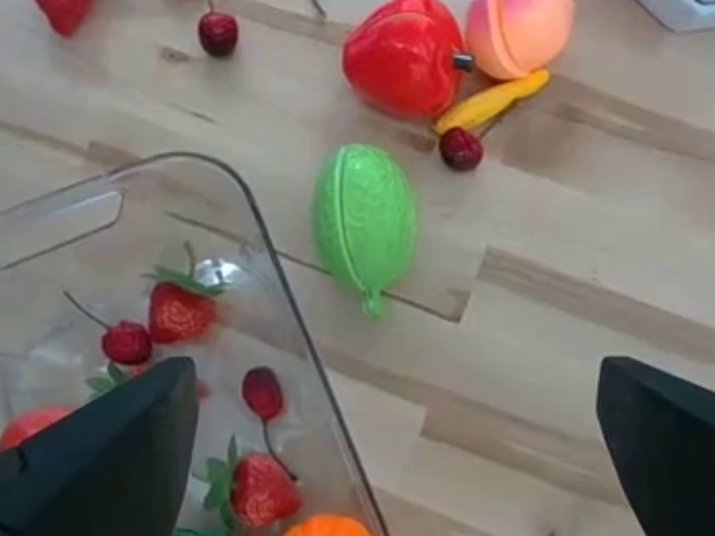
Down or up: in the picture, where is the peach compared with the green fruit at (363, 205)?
up

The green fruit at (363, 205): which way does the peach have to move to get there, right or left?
left

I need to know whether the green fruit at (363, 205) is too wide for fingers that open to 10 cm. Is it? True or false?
false

